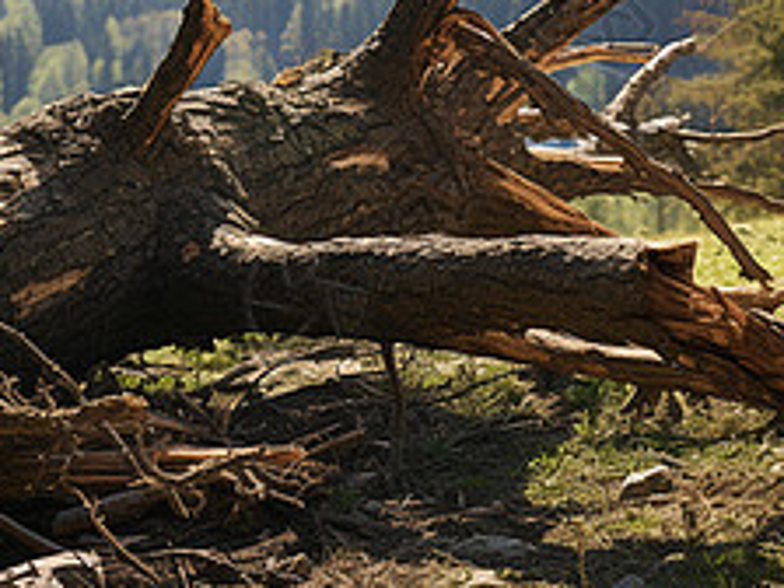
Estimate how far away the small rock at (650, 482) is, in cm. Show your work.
Edge pixels: (619, 488), (675, 477)
Real span ≈ 19.3 cm
Span in the image = √((675 − 619)² + (488 − 477)²) = 57 px
Focal length ≈ 1100 px
Depth = focal length × real span / span in the image = 1100 × 19.3 / 57 = 372.5 cm
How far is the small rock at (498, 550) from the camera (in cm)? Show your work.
Edge pixels: (451, 548), (535, 550)
Real span ≈ 25.5 cm
Span in the image = √((535 − 451)² + (550 − 548)²) = 84 px
Depth = focal length × real span / span in the image = 1100 × 25.5 / 84 = 333.9 cm
